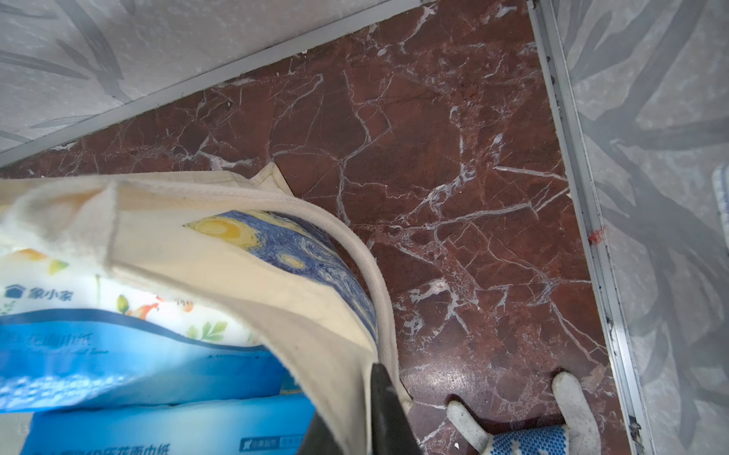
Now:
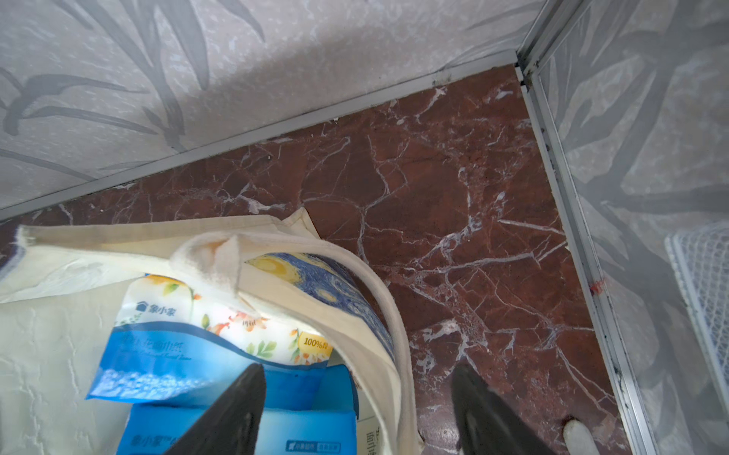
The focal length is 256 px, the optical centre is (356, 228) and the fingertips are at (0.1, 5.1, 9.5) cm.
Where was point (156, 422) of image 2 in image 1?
[65, 433]
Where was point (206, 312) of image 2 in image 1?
[122, 293]
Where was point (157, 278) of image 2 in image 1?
[33, 253]
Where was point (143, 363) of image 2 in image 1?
[33, 364]
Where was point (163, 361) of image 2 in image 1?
[65, 359]
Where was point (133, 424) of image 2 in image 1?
[33, 439]
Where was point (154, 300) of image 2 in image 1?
[35, 281]
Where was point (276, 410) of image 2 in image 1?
[228, 402]
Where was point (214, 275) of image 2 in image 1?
[66, 245]
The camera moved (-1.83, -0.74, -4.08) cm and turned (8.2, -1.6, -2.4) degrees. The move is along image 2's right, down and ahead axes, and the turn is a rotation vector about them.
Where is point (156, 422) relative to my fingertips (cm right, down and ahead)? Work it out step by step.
Match in image 1: (65, 433)
Lens distortion: small
With the camera's turn undone = (65, 433) rotated by (-8.2, 1.6, 2.4) degrees = (34, 478)
Disparity in x = 34 - 156 = -122 px
Pixels from centre = 34 - 356 = -322 px
Depth = (focal length · move right - pixels from centre · move ahead) / disparity = (256 · (-1.83) - (-322) · (-4.08)) / (-122) = (-468.48 - 1313.76) / (-122) = -1782.24 / (-122) = 14.6 cm
Right of the camera ≈ -11.5 cm
Down from the camera ≈ 10.3 cm
Offset = (right, down, depth) - fingertips = (-11.5, 10.3, 14.6) - (0.1, 5.1, 9.5) = (-11.6, 5.2, 5.1) cm
Between the fingers? no
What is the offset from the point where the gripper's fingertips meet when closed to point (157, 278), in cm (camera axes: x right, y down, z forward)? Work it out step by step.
Match in image 1: (33, 253)
Lens distortion: small
With the camera's turn undone = (33, 253) rotated by (-8.2, 1.6, 2.4) degrees = (43, 276)
Disparity in x = 43 - 157 = -114 px
Pixels from centre = 43 - 356 = -313 px
Depth = (focal length · move right - pixels from centre · move ahead) / disparity = (256 · (-1.83) - (-313) · (-4.08)) / (-114) = (-468.48 - 1277.04) / (-114) = -1745.52 / (-114) = 15.3 cm
Right of the camera ≈ -11.9 cm
Down from the camera ≈ 2.8 cm
Offset = (right, down, depth) - fingertips = (-11.9, 2.8, 15.3) - (0.1, 5.1, 9.5) = (-12.0, -2.3, 5.8) cm
Between the fingers? no
